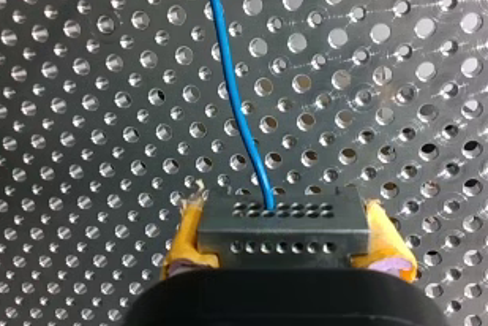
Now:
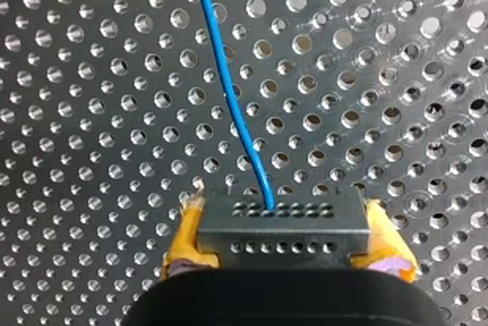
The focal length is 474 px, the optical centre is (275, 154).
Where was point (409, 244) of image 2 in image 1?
hidden
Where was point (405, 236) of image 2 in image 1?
hidden
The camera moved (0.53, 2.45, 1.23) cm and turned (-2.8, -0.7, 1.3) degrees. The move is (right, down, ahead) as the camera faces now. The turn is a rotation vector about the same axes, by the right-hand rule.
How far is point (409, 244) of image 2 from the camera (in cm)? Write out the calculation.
Match in image 1: hidden, so can't triangulate
Depth by eye ≈ 26.3 cm
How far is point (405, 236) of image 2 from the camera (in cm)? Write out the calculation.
Match in image 1: hidden, so can't triangulate
Depth by eye ≈ 26.2 cm
